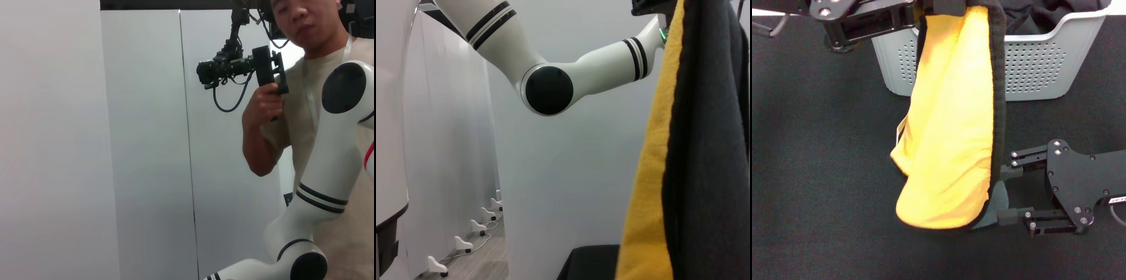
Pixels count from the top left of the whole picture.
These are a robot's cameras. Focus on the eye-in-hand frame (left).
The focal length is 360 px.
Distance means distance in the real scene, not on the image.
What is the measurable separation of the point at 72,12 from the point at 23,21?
0.105 m

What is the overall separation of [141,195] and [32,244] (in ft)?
2.275

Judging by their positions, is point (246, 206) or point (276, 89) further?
point (246, 206)

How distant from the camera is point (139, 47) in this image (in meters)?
1.463

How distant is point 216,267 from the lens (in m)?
1.481

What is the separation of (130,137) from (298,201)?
100.2 centimetres

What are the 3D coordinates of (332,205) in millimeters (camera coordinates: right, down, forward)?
(207, 90, 498)

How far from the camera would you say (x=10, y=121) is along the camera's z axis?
75.5 cm

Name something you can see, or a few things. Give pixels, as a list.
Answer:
- person (292, 87)

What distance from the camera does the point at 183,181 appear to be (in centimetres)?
147.3

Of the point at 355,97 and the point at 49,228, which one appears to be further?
the point at 49,228

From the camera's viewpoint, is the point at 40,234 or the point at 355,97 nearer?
the point at 355,97

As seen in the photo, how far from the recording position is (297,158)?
3.253 feet

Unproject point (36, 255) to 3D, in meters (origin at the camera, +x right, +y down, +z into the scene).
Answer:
(-0.310, 0.242, 0.764)

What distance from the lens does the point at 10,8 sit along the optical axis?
0.760m

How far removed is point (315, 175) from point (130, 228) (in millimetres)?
1047

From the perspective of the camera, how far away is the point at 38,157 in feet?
2.527

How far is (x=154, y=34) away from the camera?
1476 millimetres
